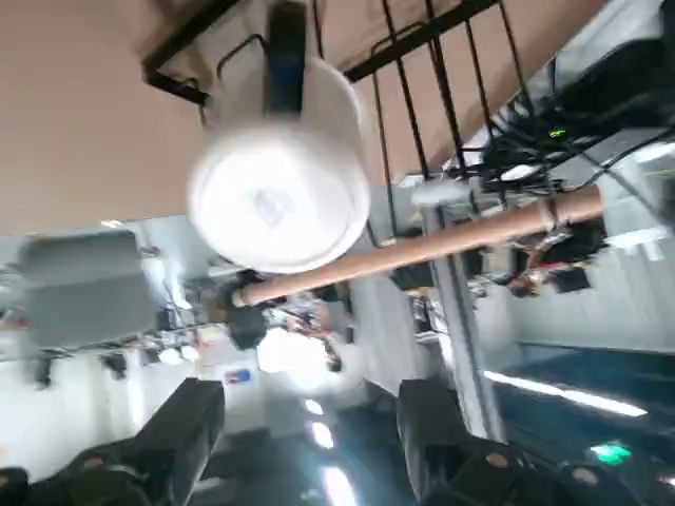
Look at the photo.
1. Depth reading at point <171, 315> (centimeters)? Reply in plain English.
The camera depth at point <171, 315> is 615cm.
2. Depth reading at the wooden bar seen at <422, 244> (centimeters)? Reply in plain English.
The camera depth at the wooden bar seen at <422, 244> is 24cm.
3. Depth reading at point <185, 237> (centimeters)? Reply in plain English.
The camera depth at point <185, 237> is 370cm.
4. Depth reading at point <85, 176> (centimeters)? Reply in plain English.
The camera depth at point <85, 176> is 44cm.
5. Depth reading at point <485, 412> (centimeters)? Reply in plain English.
The camera depth at point <485, 412> is 62cm.
